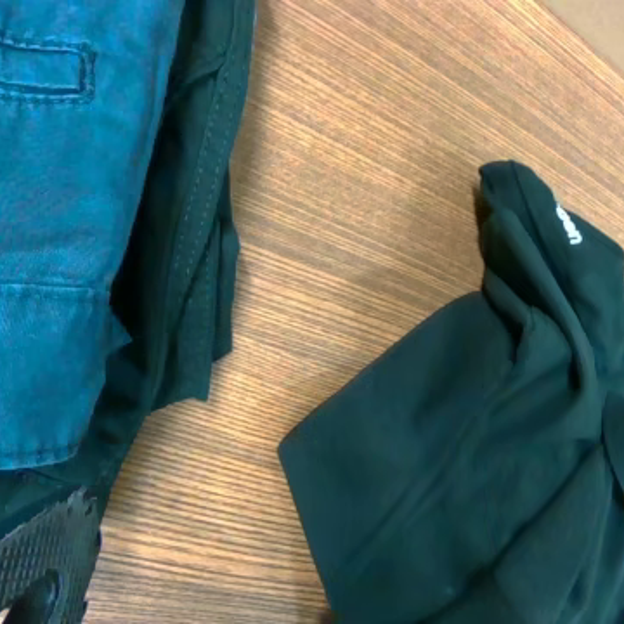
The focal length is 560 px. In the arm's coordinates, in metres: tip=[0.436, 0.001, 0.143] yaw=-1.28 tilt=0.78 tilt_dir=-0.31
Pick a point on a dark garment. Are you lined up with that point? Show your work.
Dark garment: at (474, 467)
Spot straight below the gripper: (184, 449)
Error right in the picture ≈ 0.133 m
Error up in the picture ≈ -0.010 m
Picture right, in the arm's axes = (cos(yaw), sin(yaw)) = (cos(-1.28), sin(-1.28)) = (0.287, -0.958)
Picture up, in the arm's axes = (-sin(yaw), cos(yaw)) = (0.958, 0.287)
Move = error right × picture right + error up × picture up = 0.133 × (0.287, -0.958) + (-0.010) × (0.958, 0.287) = (0.029, -0.130) m
Target = tip + move = (0.436, 0.001) + (0.029, -0.130) = (0.465, -0.129) m
Length of the move = √(0.029² + (-0.130)²) = 0.133 m
Lined up (within 0.02 m)? 0.133 ≥ 0.02, so no
